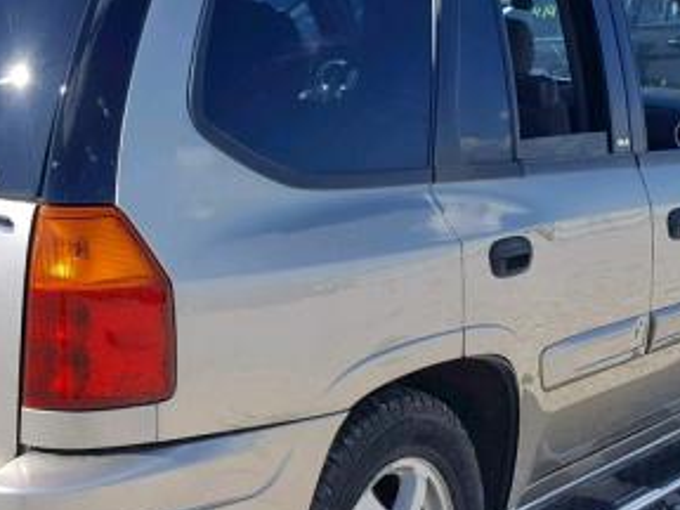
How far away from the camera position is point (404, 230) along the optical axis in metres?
2.96

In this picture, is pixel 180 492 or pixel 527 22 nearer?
pixel 180 492

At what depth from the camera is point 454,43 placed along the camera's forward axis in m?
3.28

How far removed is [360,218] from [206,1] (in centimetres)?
55

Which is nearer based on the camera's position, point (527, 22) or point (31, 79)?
point (31, 79)

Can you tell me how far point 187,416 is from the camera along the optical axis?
2.47 m

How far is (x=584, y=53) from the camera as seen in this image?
3.90 metres

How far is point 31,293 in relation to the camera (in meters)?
2.34

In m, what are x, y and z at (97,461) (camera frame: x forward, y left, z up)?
(2.38, 0.41, -0.35)

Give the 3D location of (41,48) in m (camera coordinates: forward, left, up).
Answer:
(2.45, 0.52, 0.36)

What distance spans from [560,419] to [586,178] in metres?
0.62

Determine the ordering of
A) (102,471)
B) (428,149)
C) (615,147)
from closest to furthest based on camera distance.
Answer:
(102,471), (428,149), (615,147)

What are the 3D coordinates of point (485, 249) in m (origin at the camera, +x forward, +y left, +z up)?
(3.18, -0.32, 0.01)

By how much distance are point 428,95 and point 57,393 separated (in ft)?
4.01

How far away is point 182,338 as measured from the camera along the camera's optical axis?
2447 mm

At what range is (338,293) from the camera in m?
2.75

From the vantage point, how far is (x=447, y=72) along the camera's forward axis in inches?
128

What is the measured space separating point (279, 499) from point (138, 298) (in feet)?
1.72

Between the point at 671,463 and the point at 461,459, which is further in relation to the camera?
the point at 671,463

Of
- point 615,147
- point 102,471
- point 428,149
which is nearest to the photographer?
point 102,471

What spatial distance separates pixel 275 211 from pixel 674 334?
1812 mm

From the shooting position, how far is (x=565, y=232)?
3.48 meters

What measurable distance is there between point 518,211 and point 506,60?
1.25 feet
